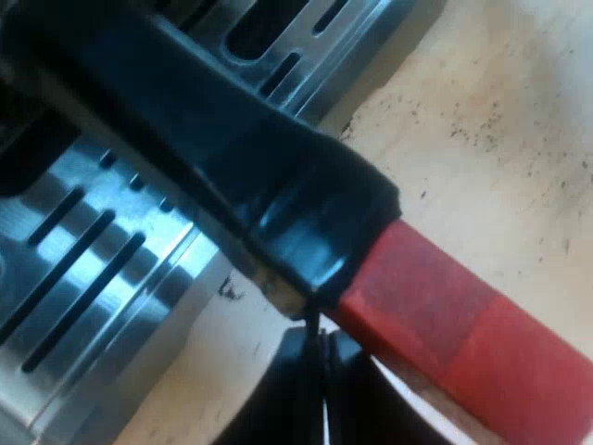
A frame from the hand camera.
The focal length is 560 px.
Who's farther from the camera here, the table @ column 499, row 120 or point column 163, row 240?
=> The farther one is the table @ column 499, row 120.
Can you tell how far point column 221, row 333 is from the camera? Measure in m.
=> Depth: 0.285 meters.
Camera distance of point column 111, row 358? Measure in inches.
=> Roughly 8.8 inches.
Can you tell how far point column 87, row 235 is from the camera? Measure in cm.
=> Somewhere near 23.3 centimeters.
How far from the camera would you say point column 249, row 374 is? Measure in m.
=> Maybe 0.281 meters.
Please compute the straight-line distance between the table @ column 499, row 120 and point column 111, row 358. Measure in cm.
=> They're about 26.0 centimeters apart.
